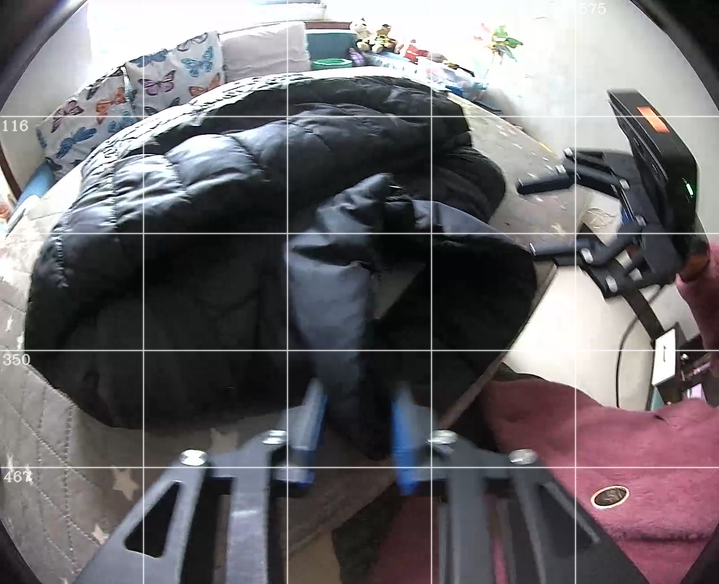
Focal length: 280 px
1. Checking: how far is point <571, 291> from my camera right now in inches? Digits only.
45.8
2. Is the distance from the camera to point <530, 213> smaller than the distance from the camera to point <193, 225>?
No
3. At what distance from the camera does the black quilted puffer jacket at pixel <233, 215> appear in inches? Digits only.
5.8
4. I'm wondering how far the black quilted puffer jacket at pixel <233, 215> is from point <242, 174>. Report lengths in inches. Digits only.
1.0
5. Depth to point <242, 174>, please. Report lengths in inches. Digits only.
5.6
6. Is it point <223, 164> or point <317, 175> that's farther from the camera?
point <317, 175>
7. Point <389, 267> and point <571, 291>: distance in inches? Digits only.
58.4
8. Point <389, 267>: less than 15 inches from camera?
Yes
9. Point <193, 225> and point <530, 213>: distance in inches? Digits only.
14.3
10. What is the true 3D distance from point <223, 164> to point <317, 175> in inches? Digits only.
2.6
